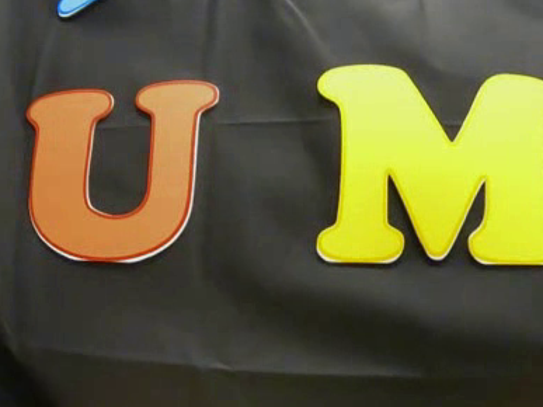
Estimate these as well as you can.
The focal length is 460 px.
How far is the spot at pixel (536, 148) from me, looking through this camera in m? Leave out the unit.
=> 0.520
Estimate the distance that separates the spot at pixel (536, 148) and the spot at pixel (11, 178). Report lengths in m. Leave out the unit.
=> 0.749
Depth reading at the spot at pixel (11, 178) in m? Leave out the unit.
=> 0.603
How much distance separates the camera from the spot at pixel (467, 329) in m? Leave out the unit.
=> 0.492
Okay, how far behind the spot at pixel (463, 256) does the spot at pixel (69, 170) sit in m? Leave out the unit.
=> 0.082
